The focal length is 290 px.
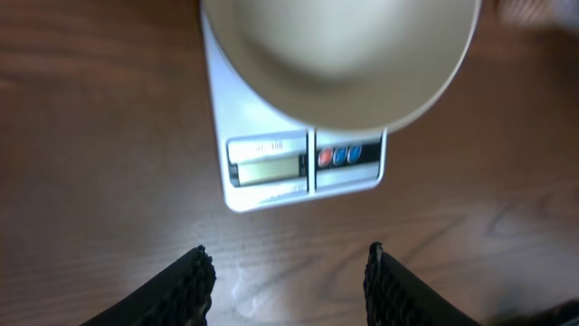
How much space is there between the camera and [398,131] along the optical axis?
0.973 feet

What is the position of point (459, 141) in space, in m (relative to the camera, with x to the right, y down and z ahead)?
(0.186, -0.024, 0.326)

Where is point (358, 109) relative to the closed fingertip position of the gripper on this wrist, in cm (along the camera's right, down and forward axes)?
(4.4, -6.9, 9.4)

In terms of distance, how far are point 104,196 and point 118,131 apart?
51 millimetres

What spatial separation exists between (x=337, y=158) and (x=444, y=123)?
141 millimetres

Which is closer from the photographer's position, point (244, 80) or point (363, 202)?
point (244, 80)

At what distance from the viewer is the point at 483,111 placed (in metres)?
0.330

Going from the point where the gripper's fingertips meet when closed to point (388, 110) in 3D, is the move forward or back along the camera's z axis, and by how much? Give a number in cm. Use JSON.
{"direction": "forward", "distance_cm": 8.4}

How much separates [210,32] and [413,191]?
9.92 inches

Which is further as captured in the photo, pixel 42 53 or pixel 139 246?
pixel 139 246

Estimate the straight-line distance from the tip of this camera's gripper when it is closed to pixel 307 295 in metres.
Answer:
0.226

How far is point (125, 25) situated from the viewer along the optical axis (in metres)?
0.205

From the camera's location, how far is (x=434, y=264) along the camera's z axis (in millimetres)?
349

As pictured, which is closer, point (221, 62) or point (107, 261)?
point (221, 62)

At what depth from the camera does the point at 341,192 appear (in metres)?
0.288

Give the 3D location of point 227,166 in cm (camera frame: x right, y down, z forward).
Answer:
(-5.0, 0.2, 22.7)

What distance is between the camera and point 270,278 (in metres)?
0.279

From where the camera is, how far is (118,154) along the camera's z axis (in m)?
0.218

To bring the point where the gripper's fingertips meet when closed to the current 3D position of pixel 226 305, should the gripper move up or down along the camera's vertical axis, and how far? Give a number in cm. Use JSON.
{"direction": "down", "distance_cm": 9.7}

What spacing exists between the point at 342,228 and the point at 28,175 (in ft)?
0.849

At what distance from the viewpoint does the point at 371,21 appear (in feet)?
0.729

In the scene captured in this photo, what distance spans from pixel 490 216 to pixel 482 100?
0.484 ft

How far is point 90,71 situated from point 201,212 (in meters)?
0.131

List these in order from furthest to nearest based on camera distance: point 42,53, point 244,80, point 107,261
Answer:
1. point 107,261
2. point 42,53
3. point 244,80

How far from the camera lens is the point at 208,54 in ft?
0.682

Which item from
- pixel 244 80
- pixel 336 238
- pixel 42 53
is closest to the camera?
pixel 244 80

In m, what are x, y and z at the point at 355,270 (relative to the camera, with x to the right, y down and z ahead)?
(0.067, 0.113, 0.311)
